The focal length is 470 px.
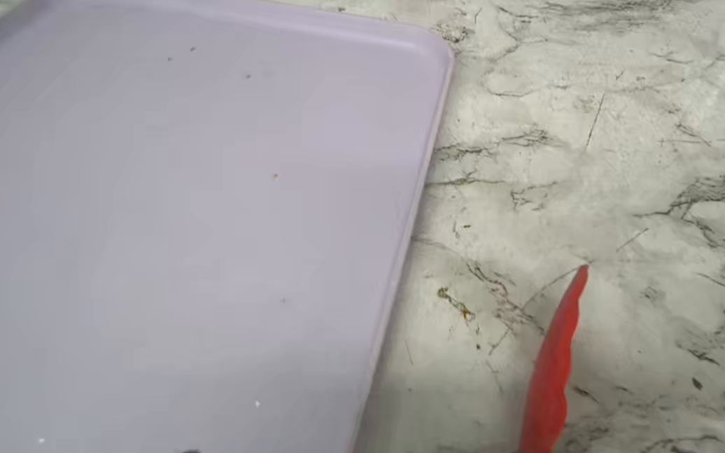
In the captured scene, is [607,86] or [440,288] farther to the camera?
[607,86]

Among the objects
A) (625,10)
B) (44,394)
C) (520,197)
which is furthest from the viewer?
(625,10)

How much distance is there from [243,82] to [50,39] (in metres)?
0.13

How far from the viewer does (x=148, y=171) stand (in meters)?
0.24

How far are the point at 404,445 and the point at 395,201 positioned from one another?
102 mm

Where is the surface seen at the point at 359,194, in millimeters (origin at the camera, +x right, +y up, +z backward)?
(0, 15, -228)

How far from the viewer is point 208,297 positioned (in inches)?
7.88

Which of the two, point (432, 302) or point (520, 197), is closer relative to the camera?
point (432, 302)

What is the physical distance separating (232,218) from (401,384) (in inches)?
4.10

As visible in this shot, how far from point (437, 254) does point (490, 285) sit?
27 mm

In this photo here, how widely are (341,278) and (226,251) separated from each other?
0.05 meters

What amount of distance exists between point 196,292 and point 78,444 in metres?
0.06

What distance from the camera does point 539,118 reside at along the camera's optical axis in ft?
0.84

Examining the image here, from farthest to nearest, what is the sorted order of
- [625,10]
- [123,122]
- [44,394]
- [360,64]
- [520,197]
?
[625,10] → [360,64] → [123,122] → [520,197] → [44,394]

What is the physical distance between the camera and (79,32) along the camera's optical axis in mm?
324

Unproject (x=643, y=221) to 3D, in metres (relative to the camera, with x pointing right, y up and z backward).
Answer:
(0.136, 0.002, -0.207)

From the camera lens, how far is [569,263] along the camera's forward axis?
0.647 ft

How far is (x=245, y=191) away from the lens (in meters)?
0.23

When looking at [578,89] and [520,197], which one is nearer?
[520,197]

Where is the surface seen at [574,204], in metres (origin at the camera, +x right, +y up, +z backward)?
(0.105, 0.010, -0.217)

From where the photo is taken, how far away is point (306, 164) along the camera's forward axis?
0.792 feet

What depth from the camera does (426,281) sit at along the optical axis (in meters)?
0.20

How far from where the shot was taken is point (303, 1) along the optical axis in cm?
35.0
